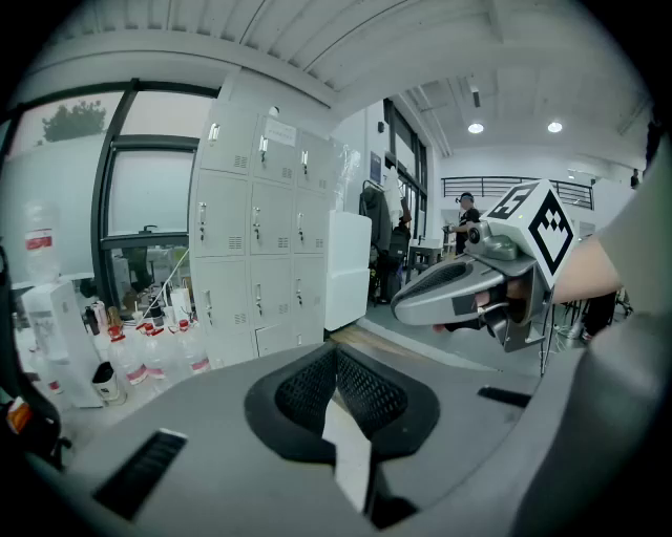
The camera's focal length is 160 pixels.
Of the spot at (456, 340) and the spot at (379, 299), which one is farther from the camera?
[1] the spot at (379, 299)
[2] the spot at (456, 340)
[1]
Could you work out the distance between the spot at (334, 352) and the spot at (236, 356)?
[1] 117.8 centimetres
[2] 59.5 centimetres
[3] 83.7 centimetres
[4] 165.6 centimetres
[1]
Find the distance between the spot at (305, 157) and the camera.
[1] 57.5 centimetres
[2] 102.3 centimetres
[2]
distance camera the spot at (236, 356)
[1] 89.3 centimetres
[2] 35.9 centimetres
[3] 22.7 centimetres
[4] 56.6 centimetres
[1]
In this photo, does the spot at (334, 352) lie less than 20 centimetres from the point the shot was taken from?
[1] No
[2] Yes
[2]
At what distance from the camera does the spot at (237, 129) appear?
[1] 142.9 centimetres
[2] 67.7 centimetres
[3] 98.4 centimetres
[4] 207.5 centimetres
[2]
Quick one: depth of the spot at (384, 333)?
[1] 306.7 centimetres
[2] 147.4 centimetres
[2]
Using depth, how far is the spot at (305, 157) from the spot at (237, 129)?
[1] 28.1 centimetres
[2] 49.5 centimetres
[2]
